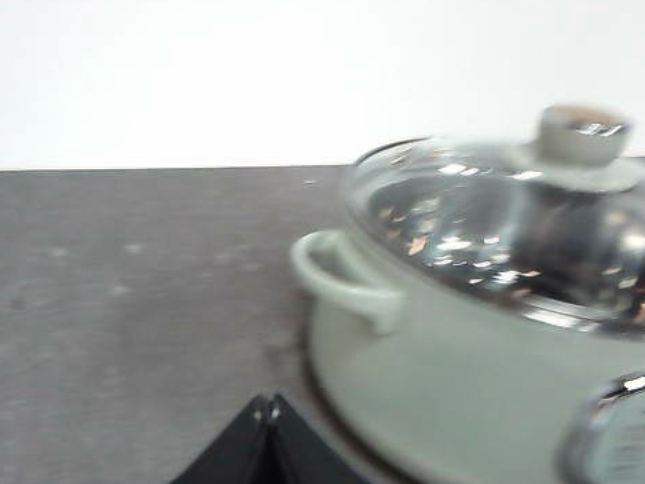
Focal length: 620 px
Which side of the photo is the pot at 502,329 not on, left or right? left
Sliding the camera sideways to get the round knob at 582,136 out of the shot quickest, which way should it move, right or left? left
